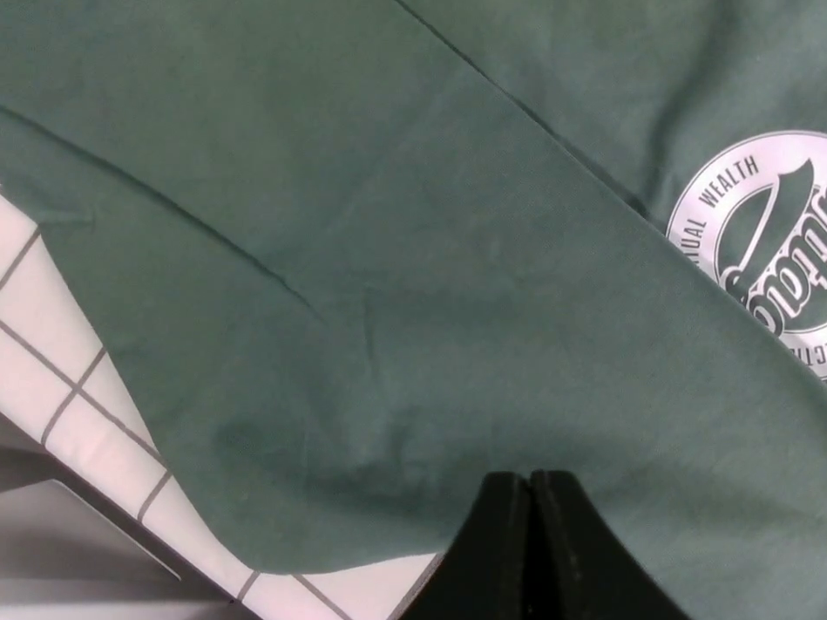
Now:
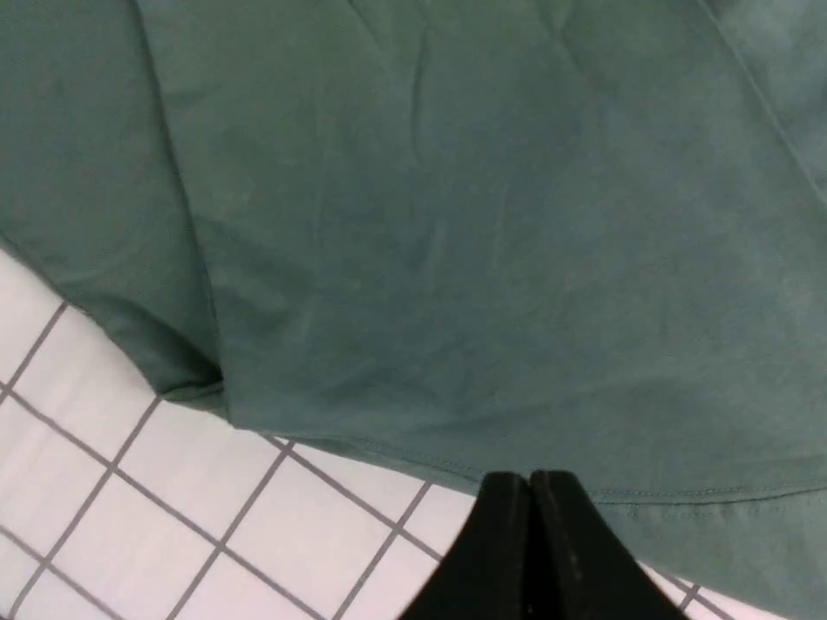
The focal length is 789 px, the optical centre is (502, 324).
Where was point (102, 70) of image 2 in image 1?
out of view
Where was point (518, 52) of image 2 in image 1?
out of view
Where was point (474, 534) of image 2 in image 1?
on the gripper
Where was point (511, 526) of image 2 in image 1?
on the gripper
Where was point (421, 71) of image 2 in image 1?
out of view
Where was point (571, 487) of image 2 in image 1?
on the gripper
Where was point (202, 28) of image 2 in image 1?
out of view
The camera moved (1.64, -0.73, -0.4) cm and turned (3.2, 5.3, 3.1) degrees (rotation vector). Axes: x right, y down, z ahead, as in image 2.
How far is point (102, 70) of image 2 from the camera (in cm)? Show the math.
Match in image 1: out of view, so can't triangulate
Depth ~ 28.5 cm
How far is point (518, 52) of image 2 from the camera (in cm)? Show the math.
Match in image 1: out of view, so can't triangulate
Depth ~ 27.8 cm
